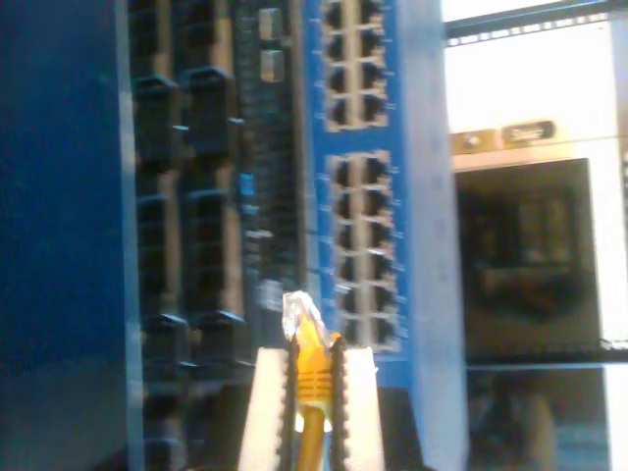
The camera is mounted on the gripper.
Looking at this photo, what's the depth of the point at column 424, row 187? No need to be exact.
About 29 centimeters
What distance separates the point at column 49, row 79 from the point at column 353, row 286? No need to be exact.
About 20 centimeters
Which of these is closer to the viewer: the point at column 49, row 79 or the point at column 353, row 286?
The point at column 353, row 286
